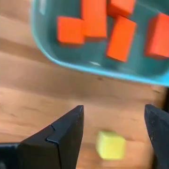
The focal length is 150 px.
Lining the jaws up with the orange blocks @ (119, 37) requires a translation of 15 millimetres right and 42 millimetres up.
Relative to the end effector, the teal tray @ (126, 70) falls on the right.
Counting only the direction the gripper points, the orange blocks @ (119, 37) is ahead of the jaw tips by 129 millimetres.
